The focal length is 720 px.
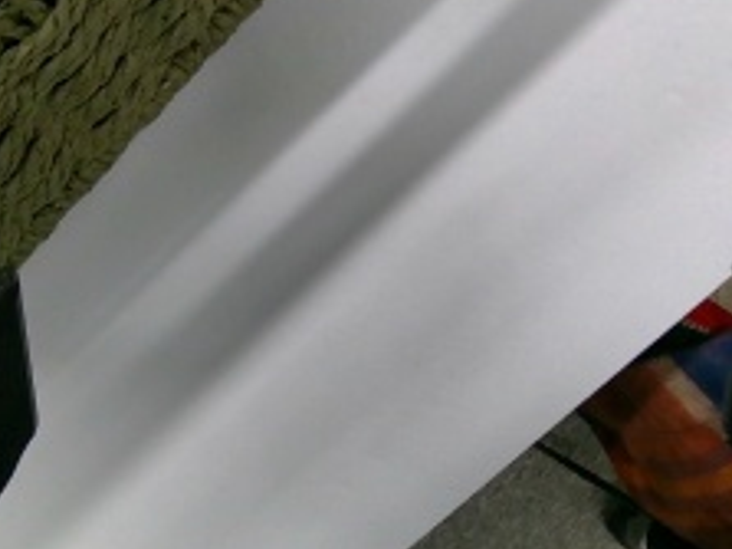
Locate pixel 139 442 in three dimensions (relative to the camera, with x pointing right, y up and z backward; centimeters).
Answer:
(-6.0, -4.4, -18.4)

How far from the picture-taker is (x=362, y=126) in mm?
178

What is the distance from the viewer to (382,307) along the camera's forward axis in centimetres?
18.1

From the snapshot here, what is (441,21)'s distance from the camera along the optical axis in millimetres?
176

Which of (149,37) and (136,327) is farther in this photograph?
(136,327)

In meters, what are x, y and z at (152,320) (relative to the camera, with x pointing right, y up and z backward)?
(-0.055, -0.012, -0.181)

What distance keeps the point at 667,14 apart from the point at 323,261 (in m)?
0.102

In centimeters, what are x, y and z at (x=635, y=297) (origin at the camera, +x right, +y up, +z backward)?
(6.6, -0.6, -18.0)

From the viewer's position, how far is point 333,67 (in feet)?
0.580

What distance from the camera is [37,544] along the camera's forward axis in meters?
0.186

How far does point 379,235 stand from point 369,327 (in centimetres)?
2.3

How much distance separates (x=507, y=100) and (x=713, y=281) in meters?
0.067

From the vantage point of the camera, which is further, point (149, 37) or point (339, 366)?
point (339, 366)

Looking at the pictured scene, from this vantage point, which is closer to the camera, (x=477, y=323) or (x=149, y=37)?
(x=149, y=37)

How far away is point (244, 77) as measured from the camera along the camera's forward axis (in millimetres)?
177

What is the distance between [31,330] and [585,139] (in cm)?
14.9

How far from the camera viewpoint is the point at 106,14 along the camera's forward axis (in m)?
0.132

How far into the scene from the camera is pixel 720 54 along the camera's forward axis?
17.6cm

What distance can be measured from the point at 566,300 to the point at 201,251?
92 millimetres

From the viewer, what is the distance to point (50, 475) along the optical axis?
18.5 centimetres

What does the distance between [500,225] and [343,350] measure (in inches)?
1.98
